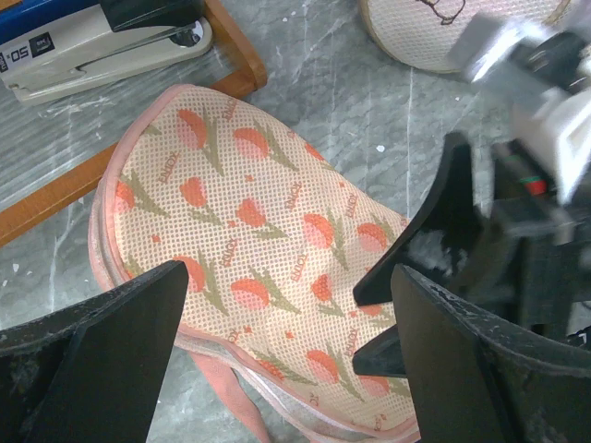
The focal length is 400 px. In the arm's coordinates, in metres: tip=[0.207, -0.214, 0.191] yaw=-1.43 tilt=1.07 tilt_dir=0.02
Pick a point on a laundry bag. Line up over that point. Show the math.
Laundry bag: pixel (223, 197)
Spot straight below the gripper: (252, 279)
Error right in the picture: about -0.024 m
Error up in the picture: about 0.060 m
Picture right, in the arm's axes = (cos(yaw), sin(yaw)) = (cos(-1.43), sin(-1.43)) = (0.140, -0.990)
Picture up, in the arm's axes = (-sin(yaw), cos(yaw)) = (0.990, 0.140)
Move = error right * picture right + error up * picture up = -0.024 * (0.140, -0.990) + 0.060 * (0.990, 0.140) = (0.056, 0.032) m
New position = tip + move = (0.207, -0.214) + (0.056, 0.032) = (0.263, -0.182) m
Distance to move = sqrt(0.056^2 + 0.032^2) = 0.064 m
Lined up to begin with (within 0.02 m)? 0.064 >= 0.02, so no
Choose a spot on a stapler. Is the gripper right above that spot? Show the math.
Stapler: pixel (62, 46)
Spot straight below the gripper: (252, 279)
Error right in the picture: about -0.134 m
Error up in the picture: about 0.152 m
Picture right, in the arm's axes = (cos(yaw), sin(yaw)) = (cos(-1.43), sin(-1.43)) = (0.140, -0.990)
Picture up, in the arm's axes = (-sin(yaw), cos(yaw)) = (0.990, 0.140)
Move = error right * picture right + error up * picture up = -0.134 * (0.140, -0.990) + 0.152 * (0.990, 0.140) = (0.132, 0.154) m
New position = tip + move = (0.207, -0.214) + (0.132, 0.154) = (0.339, -0.060) m
Distance to move = sqrt(0.132^2 + 0.154^2) = 0.203 m
Lined up (within 0.02 m)? 0.203 >= 0.02, so no
